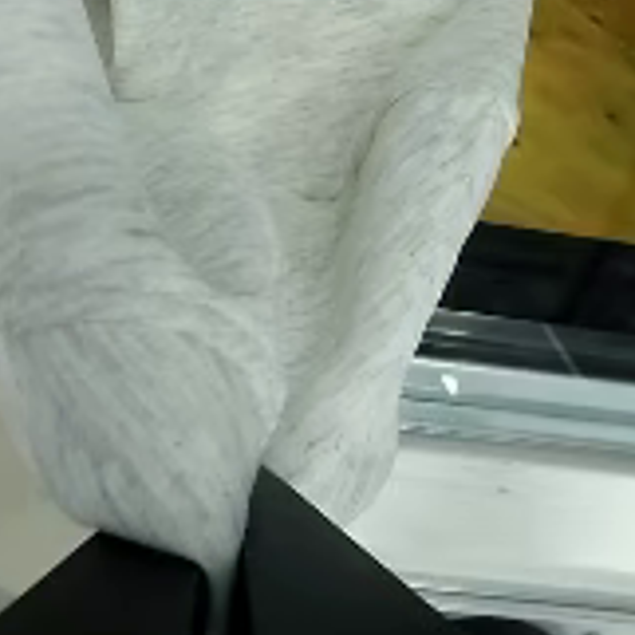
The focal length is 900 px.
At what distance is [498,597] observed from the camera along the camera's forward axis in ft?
1.57

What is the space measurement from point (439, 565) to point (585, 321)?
0.15 meters

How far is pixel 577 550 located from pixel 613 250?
0.16 meters

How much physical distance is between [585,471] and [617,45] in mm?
198

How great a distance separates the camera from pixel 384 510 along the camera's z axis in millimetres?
444

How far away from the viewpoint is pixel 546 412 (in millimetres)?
434

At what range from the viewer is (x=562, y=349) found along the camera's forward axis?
1.377 ft

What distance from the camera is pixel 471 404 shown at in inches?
16.82

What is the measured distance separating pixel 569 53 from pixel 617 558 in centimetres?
25.8

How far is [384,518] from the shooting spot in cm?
44.6

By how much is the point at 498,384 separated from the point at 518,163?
0.10m

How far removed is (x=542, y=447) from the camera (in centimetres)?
44.2

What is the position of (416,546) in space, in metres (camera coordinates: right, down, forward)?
(0.049, 0.115, 0.457)

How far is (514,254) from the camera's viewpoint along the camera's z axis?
1.291 ft

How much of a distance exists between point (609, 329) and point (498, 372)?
5.0 cm

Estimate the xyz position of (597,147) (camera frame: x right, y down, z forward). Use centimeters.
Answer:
(10.9, -6.6, 37.4)

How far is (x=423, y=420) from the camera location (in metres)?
0.43

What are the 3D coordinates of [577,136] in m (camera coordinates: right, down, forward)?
(0.100, -0.070, 0.371)
